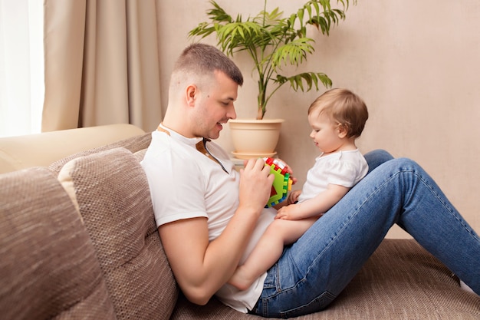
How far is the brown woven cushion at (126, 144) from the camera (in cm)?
148.7
